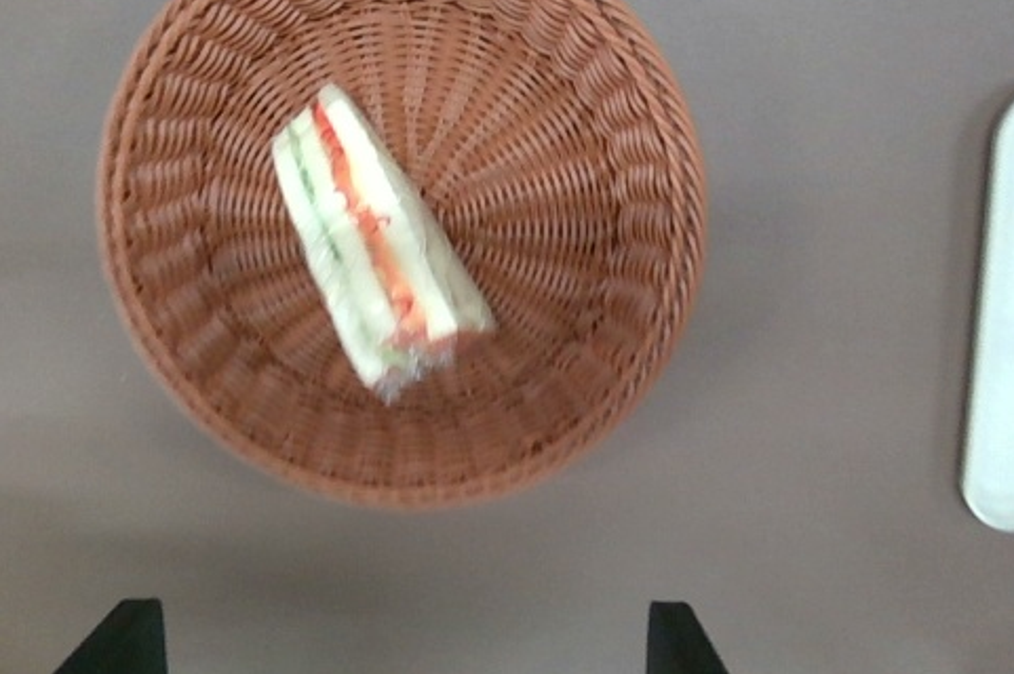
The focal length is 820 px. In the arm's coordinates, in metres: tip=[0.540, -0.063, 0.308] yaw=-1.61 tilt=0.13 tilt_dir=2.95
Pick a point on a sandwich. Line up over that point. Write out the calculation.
Sandwich: pixel (378, 241)
Where the gripper would land: (450, 346)
Error right in the image ≈ -0.032 m
Error up in the image ≈ 0.040 m
Image right, in the arm's axes = (cos(yaw), sin(yaw)) = (cos(-1.61), sin(-1.61)) = (-0.039, -0.999)
Image up, in the arm's axes = (-sin(yaw), cos(yaw)) = (0.999, -0.039)
Move = error right * image right + error up * image up = -0.032 * (-0.039, -0.999) + 0.040 * (0.999, -0.039) = (0.041, 0.030) m
Goal = tip + move = (0.540, -0.063) + (0.041, 0.030) = (0.581, -0.033) m
Distance to move = sqrt(0.041^2 + 0.030^2) = 0.051 m
Lined up to begin with (within 0.02 m)? 0.051 >= 0.02, so no
